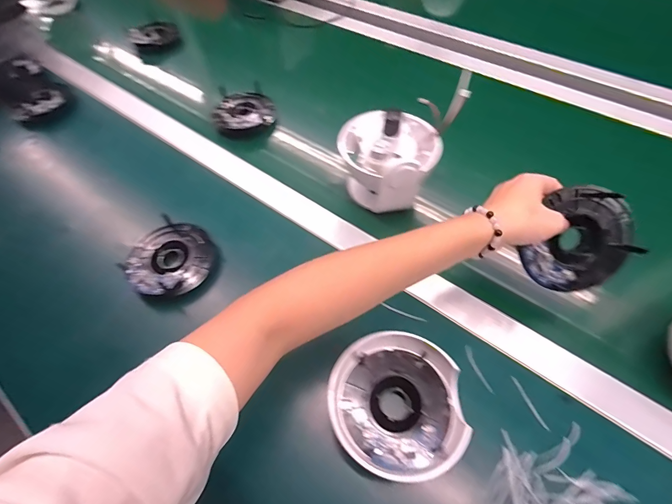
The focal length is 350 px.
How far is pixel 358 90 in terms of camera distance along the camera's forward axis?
994 mm

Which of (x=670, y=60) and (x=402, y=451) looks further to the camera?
(x=670, y=60)

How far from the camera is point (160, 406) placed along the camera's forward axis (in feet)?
0.595

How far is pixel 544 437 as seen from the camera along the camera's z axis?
1.037 ft

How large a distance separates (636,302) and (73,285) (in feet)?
3.539

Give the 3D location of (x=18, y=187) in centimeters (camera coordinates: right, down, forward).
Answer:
(-46.1, -9.3, 49.1)

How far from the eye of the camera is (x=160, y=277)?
0.379 meters

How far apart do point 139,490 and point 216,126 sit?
50.8 cm

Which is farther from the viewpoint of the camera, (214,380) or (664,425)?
(664,425)

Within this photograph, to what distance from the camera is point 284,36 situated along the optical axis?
2.915 ft

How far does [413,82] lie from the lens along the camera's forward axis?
97.0 centimetres

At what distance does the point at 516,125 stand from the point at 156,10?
1053 millimetres

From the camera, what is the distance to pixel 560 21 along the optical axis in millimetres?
943

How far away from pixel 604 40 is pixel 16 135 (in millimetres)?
1292

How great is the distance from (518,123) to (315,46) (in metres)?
0.532

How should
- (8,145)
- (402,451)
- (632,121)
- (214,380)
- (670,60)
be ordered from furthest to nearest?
(670,60), (632,121), (8,145), (402,451), (214,380)

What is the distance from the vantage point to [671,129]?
664 millimetres

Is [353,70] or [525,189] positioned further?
[353,70]

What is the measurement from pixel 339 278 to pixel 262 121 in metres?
0.383

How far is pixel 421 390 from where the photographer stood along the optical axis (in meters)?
0.325

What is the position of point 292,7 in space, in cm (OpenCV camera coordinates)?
(-10.4, -57.5, 83.1)

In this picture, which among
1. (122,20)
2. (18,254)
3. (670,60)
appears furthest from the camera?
(122,20)

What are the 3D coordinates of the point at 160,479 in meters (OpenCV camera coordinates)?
(-0.088, 0.114, 0.168)
